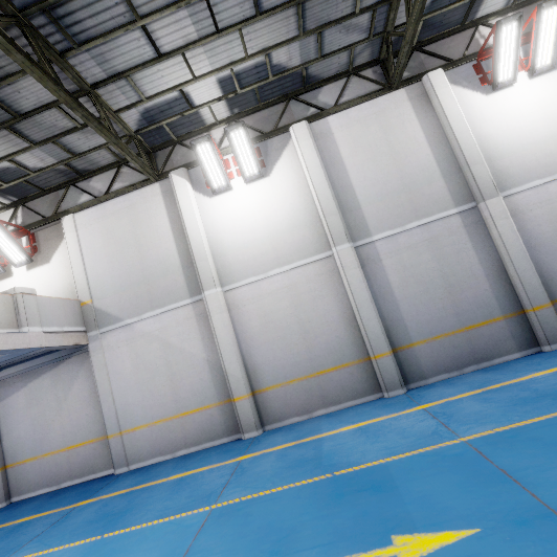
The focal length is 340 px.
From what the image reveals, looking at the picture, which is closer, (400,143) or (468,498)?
(468,498)

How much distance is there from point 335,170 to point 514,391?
6839 millimetres

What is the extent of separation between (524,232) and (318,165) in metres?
5.66

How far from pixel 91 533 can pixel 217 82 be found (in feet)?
34.1

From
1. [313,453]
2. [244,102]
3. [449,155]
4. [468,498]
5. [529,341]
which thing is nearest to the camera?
[468,498]

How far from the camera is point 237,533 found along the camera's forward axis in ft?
14.1

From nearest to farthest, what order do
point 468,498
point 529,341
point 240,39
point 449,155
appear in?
point 468,498
point 240,39
point 529,341
point 449,155

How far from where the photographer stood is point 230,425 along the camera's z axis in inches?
359

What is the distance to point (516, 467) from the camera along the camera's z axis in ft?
12.9

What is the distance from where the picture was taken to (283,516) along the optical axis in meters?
4.38

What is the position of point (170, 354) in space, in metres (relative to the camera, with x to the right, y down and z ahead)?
(-3.16, 2.20, 9.61)

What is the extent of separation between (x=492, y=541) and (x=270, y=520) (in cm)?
259

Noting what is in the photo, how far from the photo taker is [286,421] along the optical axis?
8.95 m

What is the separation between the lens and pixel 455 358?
341 inches

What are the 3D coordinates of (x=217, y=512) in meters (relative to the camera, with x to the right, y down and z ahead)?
(-0.95, 3.59, 5.07)

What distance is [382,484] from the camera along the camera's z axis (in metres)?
4.44

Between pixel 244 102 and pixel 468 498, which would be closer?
pixel 468 498

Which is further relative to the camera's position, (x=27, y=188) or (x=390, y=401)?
(x=27, y=188)

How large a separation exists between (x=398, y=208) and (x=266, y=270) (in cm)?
405

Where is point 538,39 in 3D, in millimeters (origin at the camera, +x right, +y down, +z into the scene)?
(6706, -6177, 8917)

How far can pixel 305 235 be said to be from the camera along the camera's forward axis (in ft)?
31.6

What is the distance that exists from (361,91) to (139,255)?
8.28 meters

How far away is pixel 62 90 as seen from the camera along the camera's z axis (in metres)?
6.57
